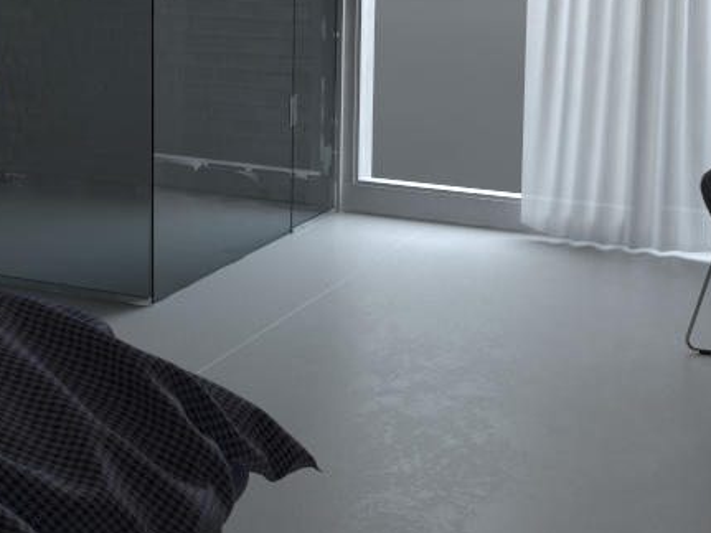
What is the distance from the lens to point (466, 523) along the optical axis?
106 inches

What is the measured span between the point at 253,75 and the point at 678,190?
1341mm

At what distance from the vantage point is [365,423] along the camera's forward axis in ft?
10.3

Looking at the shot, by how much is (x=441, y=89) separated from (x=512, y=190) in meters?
0.40

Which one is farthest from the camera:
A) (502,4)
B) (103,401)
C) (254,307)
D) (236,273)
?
(502,4)

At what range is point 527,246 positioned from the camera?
455 centimetres

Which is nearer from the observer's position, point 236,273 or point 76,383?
point 76,383

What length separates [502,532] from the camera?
267 cm

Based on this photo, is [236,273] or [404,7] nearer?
[236,273]

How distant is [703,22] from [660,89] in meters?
0.25

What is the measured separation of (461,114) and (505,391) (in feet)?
5.33

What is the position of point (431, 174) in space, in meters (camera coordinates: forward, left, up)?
(4.86, -0.25, 0.31)

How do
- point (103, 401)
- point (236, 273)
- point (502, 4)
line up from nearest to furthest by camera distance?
point (103, 401) < point (236, 273) < point (502, 4)

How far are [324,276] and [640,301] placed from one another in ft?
2.92

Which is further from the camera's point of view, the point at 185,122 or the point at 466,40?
the point at 466,40

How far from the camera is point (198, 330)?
12.2ft

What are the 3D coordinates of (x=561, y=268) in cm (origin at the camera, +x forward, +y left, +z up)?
(432, -61, 0)

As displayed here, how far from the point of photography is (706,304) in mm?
3995

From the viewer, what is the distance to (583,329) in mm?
3772

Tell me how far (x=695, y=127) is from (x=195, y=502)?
3.00 metres

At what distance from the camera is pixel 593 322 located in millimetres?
3827

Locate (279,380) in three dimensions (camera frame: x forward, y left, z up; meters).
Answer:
(3.38, 0.17, -0.25)

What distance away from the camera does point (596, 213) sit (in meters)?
4.55
